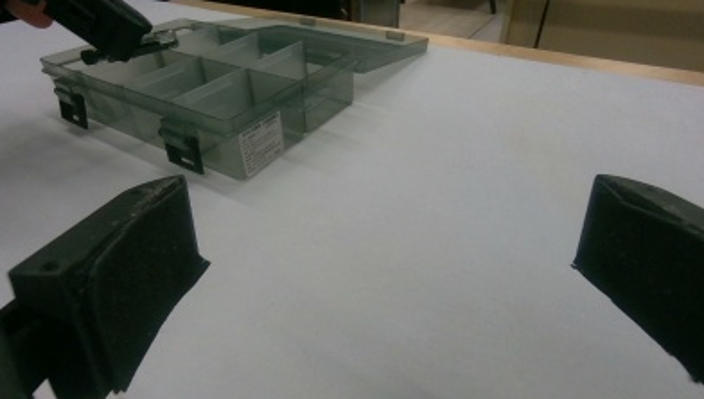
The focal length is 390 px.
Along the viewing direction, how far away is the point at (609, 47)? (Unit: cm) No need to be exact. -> 129cm
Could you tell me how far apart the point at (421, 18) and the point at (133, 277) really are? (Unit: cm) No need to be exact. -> 328cm
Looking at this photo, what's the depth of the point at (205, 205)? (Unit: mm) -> 220mm
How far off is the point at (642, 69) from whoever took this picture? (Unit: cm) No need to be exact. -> 40cm
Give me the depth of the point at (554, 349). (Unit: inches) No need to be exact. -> 6in
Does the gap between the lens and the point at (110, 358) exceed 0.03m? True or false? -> true
